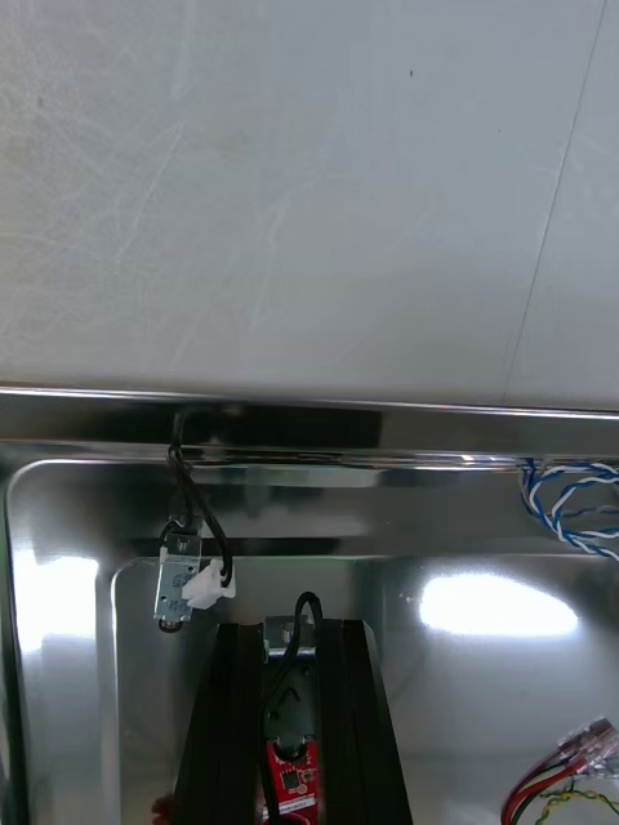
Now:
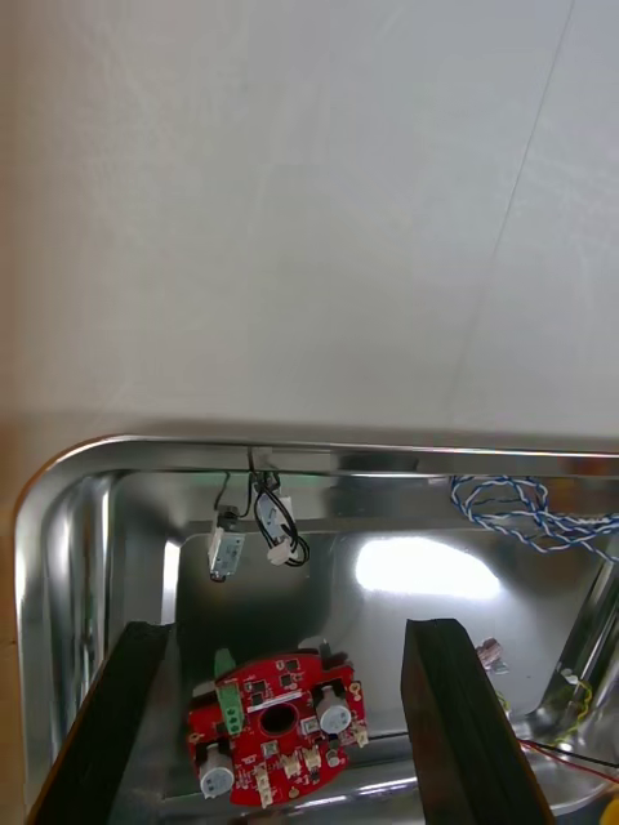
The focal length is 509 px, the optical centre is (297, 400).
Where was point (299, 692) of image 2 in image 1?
[311, 799]
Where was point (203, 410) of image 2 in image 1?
[129, 365]
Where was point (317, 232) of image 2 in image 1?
[285, 68]
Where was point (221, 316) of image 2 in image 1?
[143, 212]
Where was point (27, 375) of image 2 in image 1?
out of view
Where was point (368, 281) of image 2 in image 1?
[373, 150]
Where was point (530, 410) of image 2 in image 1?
out of view
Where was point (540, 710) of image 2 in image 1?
out of view
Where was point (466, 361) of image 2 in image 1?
[540, 283]
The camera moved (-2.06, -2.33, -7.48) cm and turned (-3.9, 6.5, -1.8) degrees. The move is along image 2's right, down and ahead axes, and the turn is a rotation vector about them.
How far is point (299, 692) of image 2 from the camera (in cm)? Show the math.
Same point in image 1: (311, 799)
Lens distortion: too large to triangulate
Depth ≈ 25.6 cm
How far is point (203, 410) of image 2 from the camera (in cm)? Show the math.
Same point in image 1: (129, 365)
Lens distortion: small
Corrected for the turn = (129, 365) rotated by (3.9, -6.5, 1.8) degrees = (62, 321)
Disparity in x = 62 - 203 = -141 px
Pixels from centre = 62 - 297 = -235 px
Depth = (focal length * move right - pixels from centre * move ahead) / disparity = (509 * (-2.06) - (-235) * (-7.48)) / (-141) = (-1048.54 - 1757.8) / (-141) = -2806.34 / (-141) = 19.9 cm
